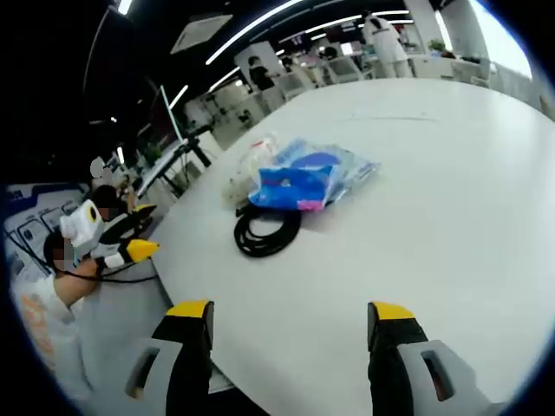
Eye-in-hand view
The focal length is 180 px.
camera depth of the spot at (381, 74): 179.9 cm.
the spot at (192, 249) observed depth: 33.3 cm.
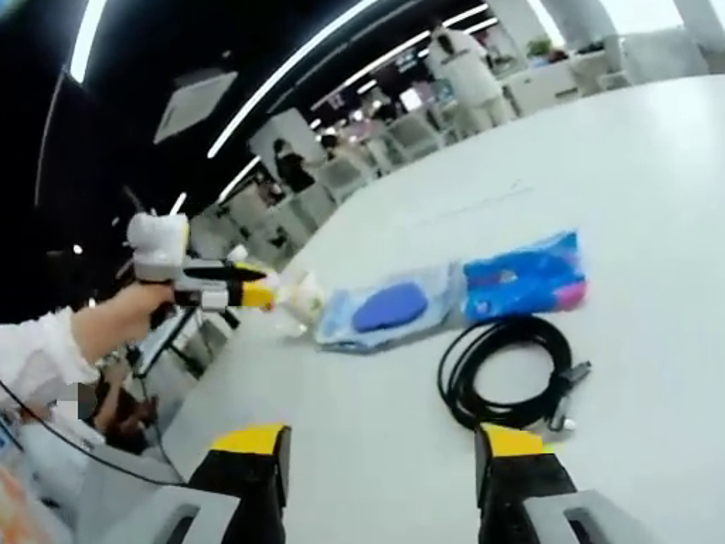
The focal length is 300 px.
camera depth of the spot at (179, 316): 62.3 cm.
the spot at (518, 271) observed depth: 27.6 cm.
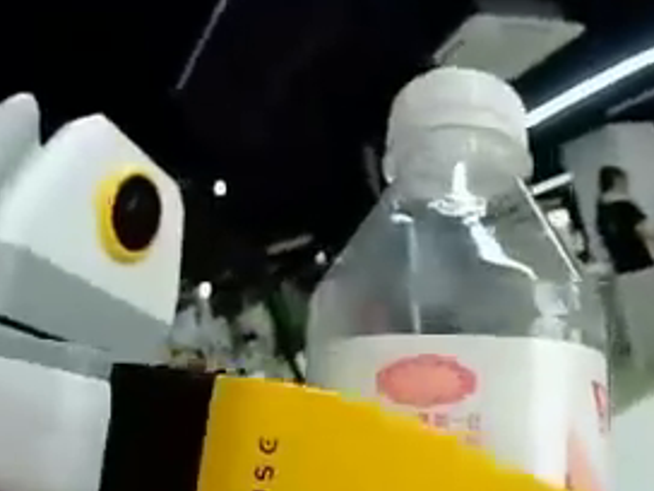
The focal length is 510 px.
camera depth of the spot at (450, 403): 7.5 cm.
the spot at (643, 27) observed depth: 338.5 cm.
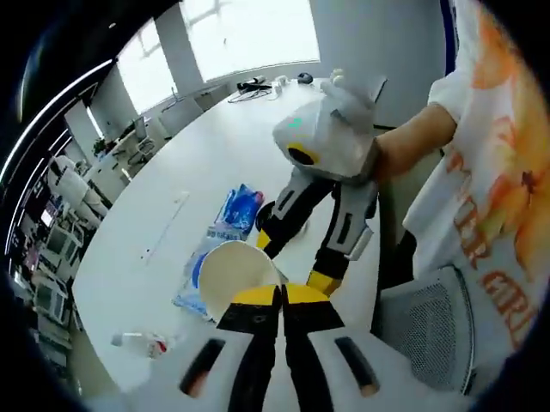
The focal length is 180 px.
camera depth of the spot at (125, 222): 54.5 cm.
the spot at (133, 269) observed depth: 39.1 cm.
